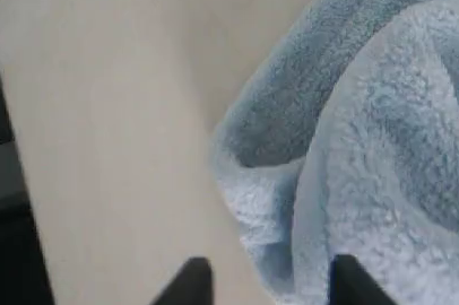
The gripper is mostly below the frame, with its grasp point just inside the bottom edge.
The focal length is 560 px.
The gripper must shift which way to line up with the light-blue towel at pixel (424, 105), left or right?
right
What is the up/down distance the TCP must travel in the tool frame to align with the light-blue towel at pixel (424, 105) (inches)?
1.0 in up
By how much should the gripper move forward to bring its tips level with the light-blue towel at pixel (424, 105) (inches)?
2.4 in
